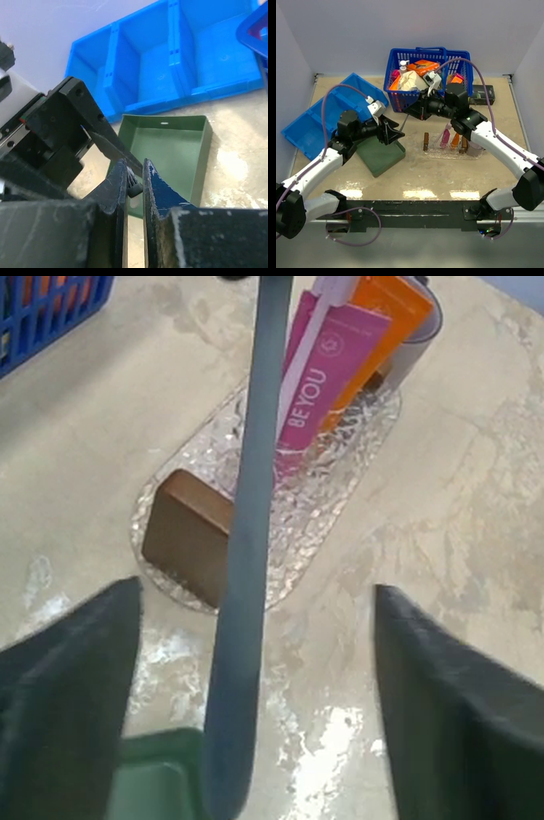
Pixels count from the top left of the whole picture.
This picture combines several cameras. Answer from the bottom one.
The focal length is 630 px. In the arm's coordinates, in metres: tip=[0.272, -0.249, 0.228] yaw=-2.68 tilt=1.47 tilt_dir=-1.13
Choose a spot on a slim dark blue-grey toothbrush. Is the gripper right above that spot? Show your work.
Slim dark blue-grey toothbrush: at (248, 554)
Spot straight below the gripper: (158, 781)
Gap right in the image ≈ -0.007 m (measured parallel to the ground, though from here the point appears right of the landing spot)
Gap up in the image ≈ -0.005 m (measured parallel to the ground, though from here the point appears above the landing spot)
Image right, in the arm's axes = (cos(yaw), sin(yaw)) = (cos(-2.68), sin(-2.68)) = (-0.895, -0.445)
Image up, in the arm's axes = (-sin(yaw), cos(yaw)) = (0.445, -0.895)
Move = gap right × image right + gap up × image up = -0.007 × (-0.895, -0.445) + (-0.005) × (0.445, -0.895) = (0.004, 0.008) m
Goal = tip + move = (0.272, -0.249) + (0.004, 0.008) = (0.276, -0.241) m
Length of the move = √(0.004² + 0.008²) = 0.009 m
Lined up (within 0.02 m)? 0.009 < 0.02, so yes
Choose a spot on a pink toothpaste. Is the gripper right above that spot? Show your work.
Pink toothpaste: at (320, 385)
Spot straight below the gripper: (158, 781)
Gap right in the image ≈ 0.053 m
Gap up in the image ≈ 0.179 m
Image right, in the arm's axes = (cos(yaw), sin(yaw)) = (cos(-2.68), sin(-2.68)) = (-0.895, -0.445)
Image up, in the arm's axes = (-sin(yaw), cos(yaw)) = (0.445, -0.895)
Move = gap right × image right + gap up × image up = 0.053 × (-0.895, -0.445) + 0.179 × (0.445, -0.895) = (0.032, -0.184) m
Goal = tip + move = (0.272, -0.249) + (0.032, -0.184) = (0.304, -0.433) m
Length of the move = √(0.032² + (-0.184)²) = 0.187 m
Lined up (within 0.02 m)? 0.187 ≥ 0.02, so no
